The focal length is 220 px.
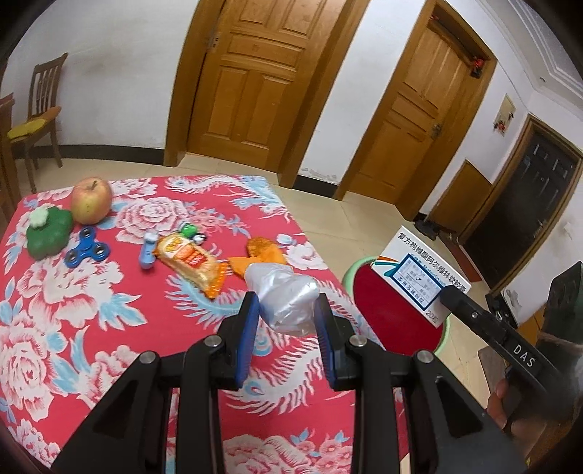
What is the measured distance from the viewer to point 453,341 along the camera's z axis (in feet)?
3.464

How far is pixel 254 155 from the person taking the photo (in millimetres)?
1669

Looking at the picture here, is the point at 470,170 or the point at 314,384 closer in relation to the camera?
the point at 314,384

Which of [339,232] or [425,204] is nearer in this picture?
[339,232]

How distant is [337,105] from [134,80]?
4.481 ft

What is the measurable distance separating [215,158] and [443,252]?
2.287m

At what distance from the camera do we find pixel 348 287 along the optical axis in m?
0.351

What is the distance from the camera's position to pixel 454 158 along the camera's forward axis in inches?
62.00

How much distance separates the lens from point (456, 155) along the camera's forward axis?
154.9 centimetres

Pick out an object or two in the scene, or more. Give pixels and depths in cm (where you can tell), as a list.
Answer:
- green-and-black toy (191, 233): 27.8 cm
- orange snack wrapper (193, 261): 23.9 cm
- small blue toy (148, 253): 23.2 cm
- blue fidget spinner (86, 250)
- crumpled clear plastic bag (282, 297)
- box (419, 279): 17.0 cm

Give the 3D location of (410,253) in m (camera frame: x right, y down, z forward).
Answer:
(0.107, 0.011, 0.177)

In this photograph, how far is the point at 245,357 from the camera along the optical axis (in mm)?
80

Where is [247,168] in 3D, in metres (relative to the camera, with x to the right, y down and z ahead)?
(-0.323, -0.568, 1.680)

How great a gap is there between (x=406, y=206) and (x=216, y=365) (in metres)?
2.365

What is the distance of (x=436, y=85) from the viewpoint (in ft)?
4.199

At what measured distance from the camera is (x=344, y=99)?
4.009ft

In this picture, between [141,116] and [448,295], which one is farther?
[141,116]

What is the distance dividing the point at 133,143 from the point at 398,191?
2.417m
